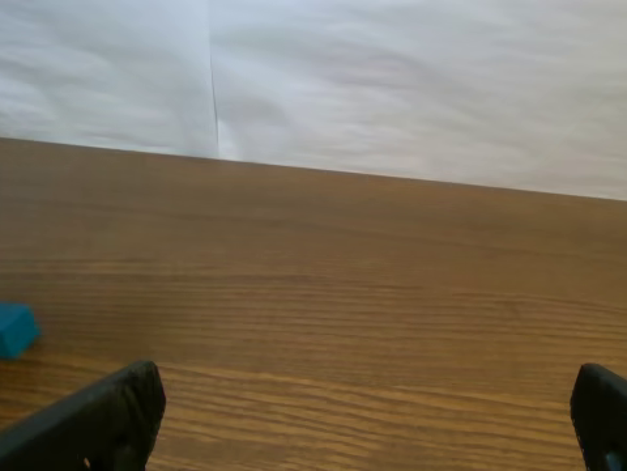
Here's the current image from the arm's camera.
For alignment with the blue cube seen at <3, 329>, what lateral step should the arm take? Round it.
That's 25 cm left.
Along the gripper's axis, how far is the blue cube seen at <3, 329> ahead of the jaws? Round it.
Roughly 15 cm.
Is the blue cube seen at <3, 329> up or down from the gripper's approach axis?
You'd move down.
